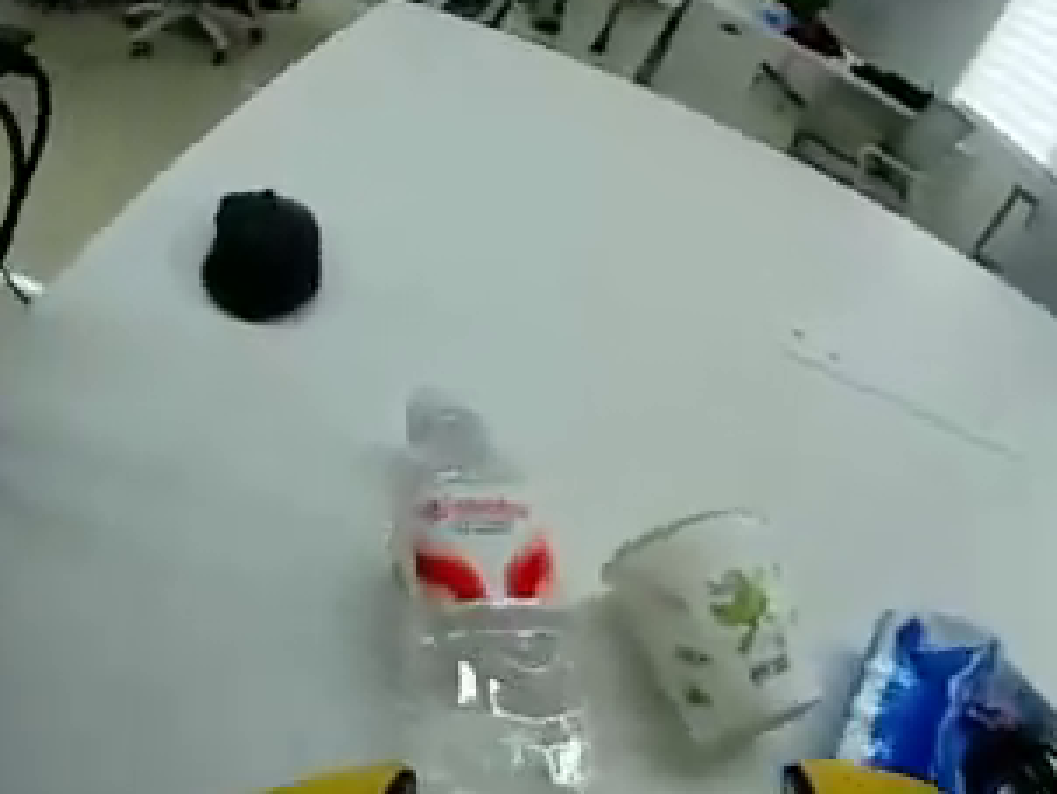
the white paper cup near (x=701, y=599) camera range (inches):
10.3
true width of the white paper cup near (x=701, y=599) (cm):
5.9
